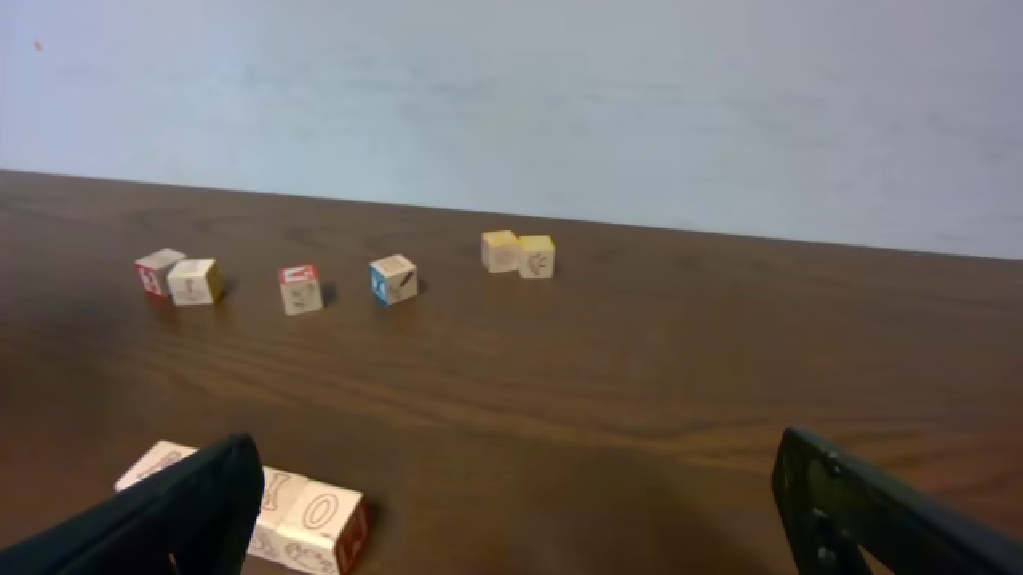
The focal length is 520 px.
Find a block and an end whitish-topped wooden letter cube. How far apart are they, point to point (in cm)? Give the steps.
Block: at (392, 270), depth ≈ 43.5 cm
End whitish-topped wooden letter cube: at (296, 278), depth ≈ 41.7 cm
Difference across the image ≈ 7.4 cm
Depth difference = 43.5 − 41.7 = 1.8 cm
Total distance = √(difference across the image² + depth difference²) = √(7.4² + 1.8²) = 7.6 cm
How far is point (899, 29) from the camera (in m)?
0.448
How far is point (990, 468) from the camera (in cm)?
30.8
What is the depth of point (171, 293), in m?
0.427
